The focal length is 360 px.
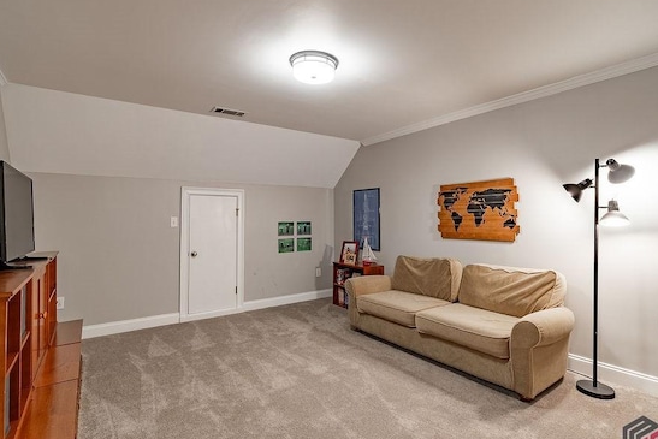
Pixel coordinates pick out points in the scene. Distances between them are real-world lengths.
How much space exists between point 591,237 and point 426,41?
207cm

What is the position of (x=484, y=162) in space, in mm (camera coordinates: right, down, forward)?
(1593, -573, 3686)

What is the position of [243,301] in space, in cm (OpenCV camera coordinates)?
(-120, 116, 508)

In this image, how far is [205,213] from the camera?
481 cm

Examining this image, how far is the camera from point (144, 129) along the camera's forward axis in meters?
3.89

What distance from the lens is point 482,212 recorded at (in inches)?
145

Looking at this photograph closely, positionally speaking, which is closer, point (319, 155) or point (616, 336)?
point (616, 336)

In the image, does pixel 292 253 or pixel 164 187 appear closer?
pixel 164 187

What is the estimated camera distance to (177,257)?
4.60 metres

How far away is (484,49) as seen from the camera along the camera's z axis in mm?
2495

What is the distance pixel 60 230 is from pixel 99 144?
1014 mm

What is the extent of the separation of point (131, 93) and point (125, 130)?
64cm

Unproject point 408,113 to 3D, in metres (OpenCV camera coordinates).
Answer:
(0.87, -1.14, 3.95)

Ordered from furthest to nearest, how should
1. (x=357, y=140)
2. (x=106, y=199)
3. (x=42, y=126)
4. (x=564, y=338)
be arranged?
(x=357, y=140), (x=106, y=199), (x=42, y=126), (x=564, y=338)

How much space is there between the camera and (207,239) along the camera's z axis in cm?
482

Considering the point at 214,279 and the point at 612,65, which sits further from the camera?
the point at 214,279

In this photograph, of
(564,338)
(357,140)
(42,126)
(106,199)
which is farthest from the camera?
(357,140)

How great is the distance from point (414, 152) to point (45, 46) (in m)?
3.56

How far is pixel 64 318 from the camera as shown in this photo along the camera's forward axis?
12.8ft

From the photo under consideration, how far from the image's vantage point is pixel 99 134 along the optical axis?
3.75 metres

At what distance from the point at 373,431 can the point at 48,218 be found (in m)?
3.88

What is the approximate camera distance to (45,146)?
3665 millimetres

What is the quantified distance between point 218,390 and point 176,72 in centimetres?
247
